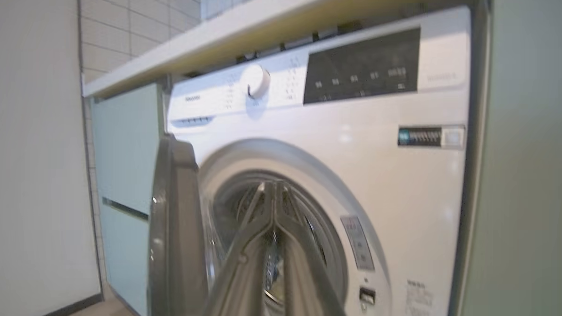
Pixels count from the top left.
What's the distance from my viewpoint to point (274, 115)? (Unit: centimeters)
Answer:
37.7cm
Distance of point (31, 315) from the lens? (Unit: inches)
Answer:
32.9in
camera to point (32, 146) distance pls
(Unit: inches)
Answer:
32.1in
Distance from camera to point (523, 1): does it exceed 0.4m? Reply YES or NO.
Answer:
NO
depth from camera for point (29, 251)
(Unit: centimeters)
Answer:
82.8cm
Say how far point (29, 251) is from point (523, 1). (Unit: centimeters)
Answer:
144.7cm
